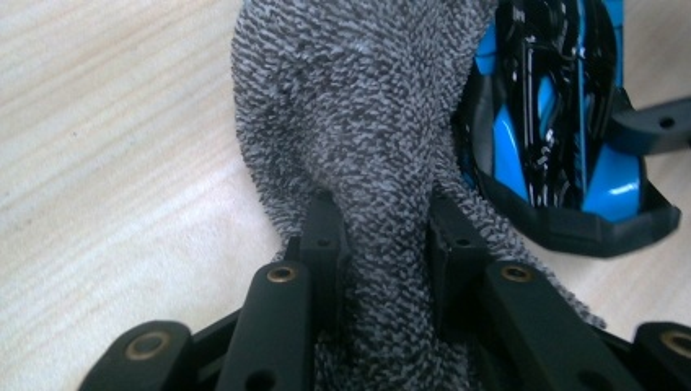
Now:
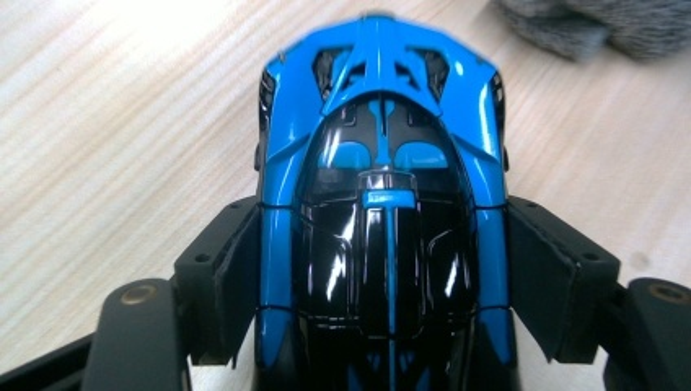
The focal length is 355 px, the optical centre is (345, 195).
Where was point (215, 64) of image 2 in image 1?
out of view
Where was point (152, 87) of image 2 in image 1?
out of view
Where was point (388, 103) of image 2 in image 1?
out of view
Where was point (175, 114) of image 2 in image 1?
out of view
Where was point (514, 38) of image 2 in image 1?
out of view
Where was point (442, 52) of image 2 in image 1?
out of view
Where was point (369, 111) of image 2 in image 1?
out of view
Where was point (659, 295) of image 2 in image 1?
on the gripper
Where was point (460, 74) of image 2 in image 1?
out of view
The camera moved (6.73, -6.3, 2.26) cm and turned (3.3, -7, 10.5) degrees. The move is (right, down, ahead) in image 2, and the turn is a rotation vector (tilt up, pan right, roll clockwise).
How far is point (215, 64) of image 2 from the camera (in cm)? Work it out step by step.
In image 1: out of view, so can't triangulate
Depth ~ 13.6 cm
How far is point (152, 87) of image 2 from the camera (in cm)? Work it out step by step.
In image 1: out of view, so can't triangulate
Depth ~ 13.3 cm
